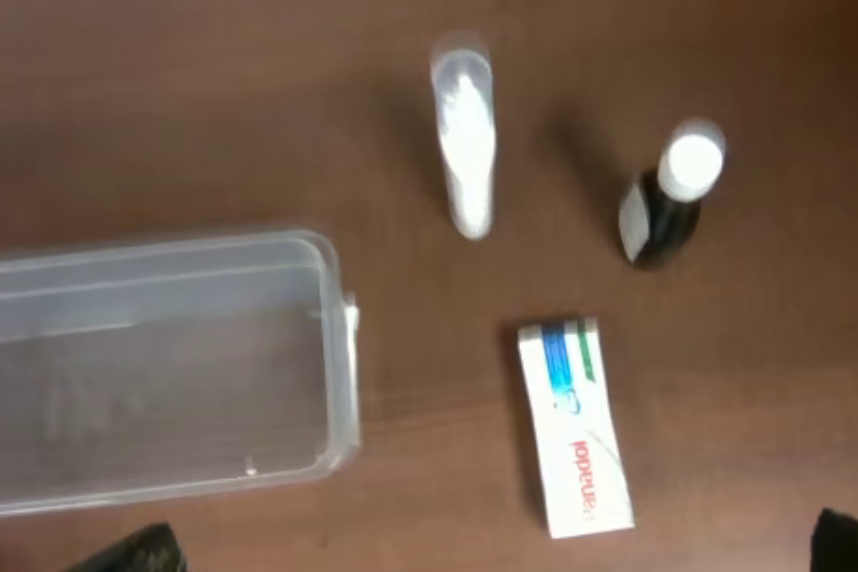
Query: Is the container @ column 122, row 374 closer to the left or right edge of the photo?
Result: left
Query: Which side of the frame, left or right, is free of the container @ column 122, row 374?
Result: right
